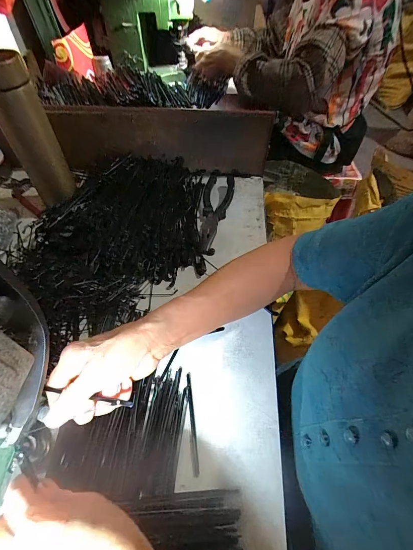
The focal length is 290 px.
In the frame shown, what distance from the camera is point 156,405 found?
31.1 centimetres

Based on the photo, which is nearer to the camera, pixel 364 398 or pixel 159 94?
pixel 364 398

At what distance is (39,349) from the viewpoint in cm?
24.0

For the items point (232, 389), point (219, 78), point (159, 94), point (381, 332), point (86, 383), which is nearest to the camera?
point (381, 332)

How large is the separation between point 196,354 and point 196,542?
0.558ft

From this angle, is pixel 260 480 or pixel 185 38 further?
pixel 185 38

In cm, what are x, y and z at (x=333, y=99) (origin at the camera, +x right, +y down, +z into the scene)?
(34.2, -47.6, 78.6)

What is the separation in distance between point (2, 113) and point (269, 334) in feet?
1.497

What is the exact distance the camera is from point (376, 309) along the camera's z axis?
234mm

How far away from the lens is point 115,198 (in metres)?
0.457

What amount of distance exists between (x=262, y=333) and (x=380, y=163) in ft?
2.243

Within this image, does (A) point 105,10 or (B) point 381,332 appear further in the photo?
(A) point 105,10

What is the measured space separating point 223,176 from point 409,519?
0.534 meters

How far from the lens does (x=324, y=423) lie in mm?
248

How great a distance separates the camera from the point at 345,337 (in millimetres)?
251

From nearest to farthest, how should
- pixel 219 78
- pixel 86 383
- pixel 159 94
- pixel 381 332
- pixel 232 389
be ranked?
pixel 381 332
pixel 86 383
pixel 232 389
pixel 159 94
pixel 219 78

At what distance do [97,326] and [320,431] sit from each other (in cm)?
28.2

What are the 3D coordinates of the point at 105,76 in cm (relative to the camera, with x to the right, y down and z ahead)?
(-25.8, -50.7, 73.3)

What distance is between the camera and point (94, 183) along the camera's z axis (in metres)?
0.480

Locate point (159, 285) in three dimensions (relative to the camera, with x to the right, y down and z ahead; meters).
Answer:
(-0.068, 0.016, 0.417)

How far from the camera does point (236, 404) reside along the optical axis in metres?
0.318

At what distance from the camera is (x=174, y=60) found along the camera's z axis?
0.889m

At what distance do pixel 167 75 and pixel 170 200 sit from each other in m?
0.599
